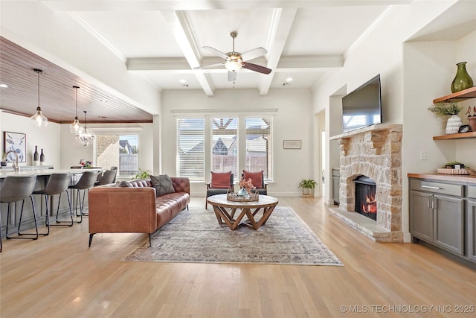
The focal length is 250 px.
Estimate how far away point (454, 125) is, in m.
3.074
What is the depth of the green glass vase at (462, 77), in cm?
298.0
